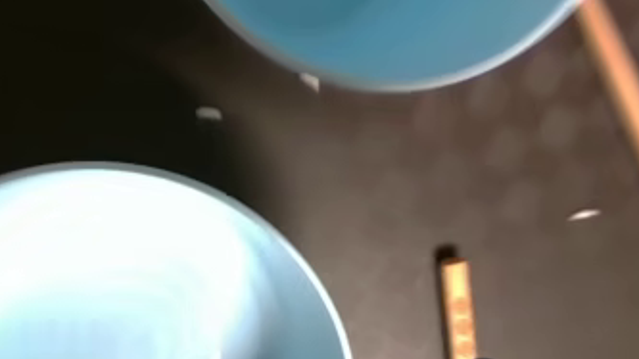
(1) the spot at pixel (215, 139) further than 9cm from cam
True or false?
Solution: True.
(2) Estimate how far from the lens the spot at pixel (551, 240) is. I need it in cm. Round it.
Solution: 21
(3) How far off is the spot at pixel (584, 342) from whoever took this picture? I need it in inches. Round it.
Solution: 8
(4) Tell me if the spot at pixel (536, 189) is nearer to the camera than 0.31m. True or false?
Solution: True.
